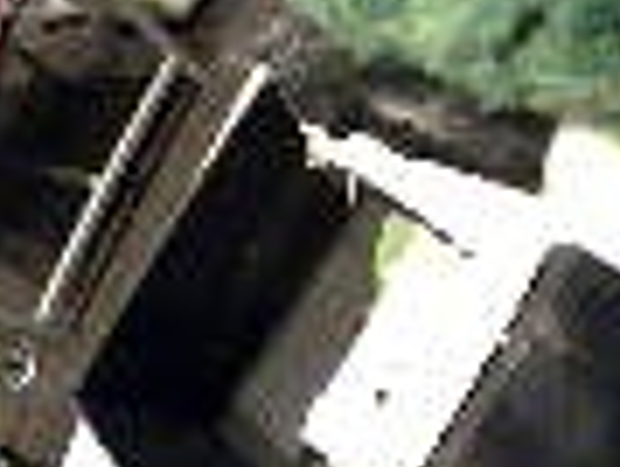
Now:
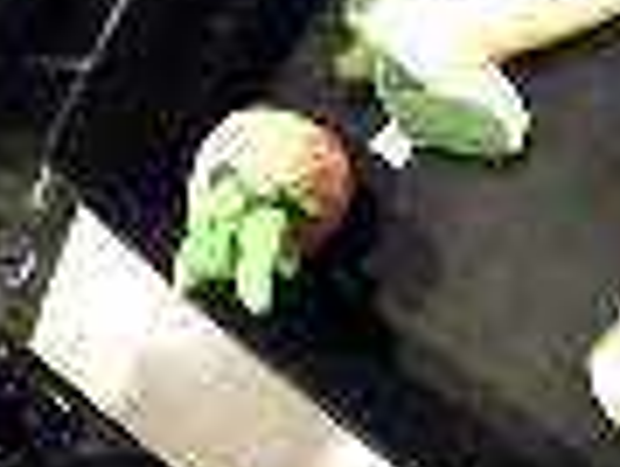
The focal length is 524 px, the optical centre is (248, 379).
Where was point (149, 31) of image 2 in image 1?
[176, 272]
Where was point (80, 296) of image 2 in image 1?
out of view
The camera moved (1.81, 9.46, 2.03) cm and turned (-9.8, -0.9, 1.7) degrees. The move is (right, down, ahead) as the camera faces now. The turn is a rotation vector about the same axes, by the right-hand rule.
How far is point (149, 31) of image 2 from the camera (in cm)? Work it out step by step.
Same point in image 1: (176, 272)
Lens distortion: too large to triangulate
Depth by eye: about 28.0 cm
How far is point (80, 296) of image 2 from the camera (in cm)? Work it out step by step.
Same point in image 1: out of view, so can't triangulate
Depth by eye: about 47.5 cm
